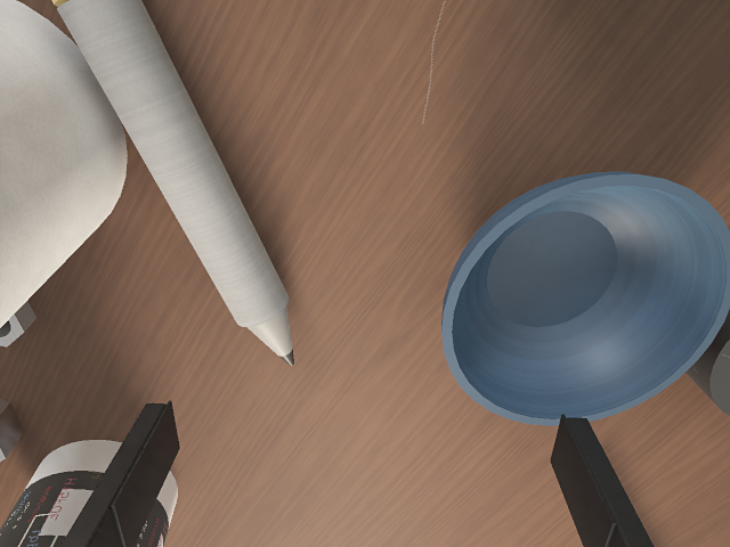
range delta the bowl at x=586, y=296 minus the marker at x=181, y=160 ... 46 mm
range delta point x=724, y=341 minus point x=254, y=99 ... 30 mm
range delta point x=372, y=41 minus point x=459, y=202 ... -24 mm
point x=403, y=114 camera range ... 150 mm
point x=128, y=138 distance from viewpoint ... 148 mm
